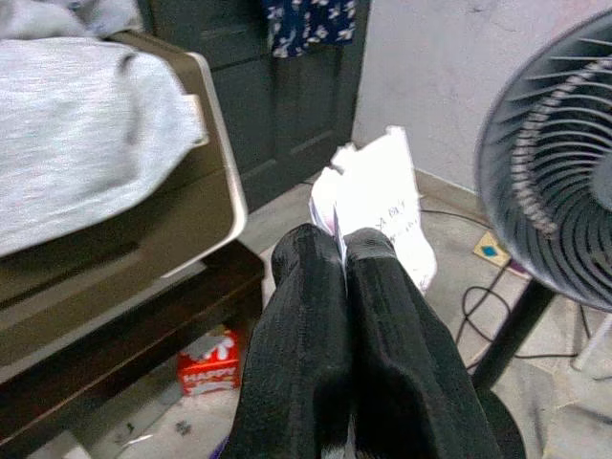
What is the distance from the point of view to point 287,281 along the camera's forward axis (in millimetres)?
73

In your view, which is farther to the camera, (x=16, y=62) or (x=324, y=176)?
(x=16, y=62)

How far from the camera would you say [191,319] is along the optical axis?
0.491m

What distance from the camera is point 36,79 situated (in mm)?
274

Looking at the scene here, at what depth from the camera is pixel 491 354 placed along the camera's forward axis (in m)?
0.633

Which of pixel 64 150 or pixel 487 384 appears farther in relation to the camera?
pixel 487 384

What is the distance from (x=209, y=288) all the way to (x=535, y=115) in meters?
0.421

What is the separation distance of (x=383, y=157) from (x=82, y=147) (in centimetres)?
25.4

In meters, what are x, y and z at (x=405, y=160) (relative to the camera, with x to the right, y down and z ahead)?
(0.031, -0.021, 0.118)

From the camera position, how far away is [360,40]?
4.316ft

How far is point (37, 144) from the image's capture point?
27.0cm

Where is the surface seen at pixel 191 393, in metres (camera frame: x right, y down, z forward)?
(-0.239, 0.352, 0.834)

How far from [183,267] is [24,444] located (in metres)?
0.236

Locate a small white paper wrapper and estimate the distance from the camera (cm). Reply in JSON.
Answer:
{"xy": [378, 205], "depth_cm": 11.0}

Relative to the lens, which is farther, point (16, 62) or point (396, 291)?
point (16, 62)

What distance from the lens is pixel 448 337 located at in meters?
0.064

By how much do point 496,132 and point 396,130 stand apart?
1.006ft

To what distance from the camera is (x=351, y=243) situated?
0.091 m
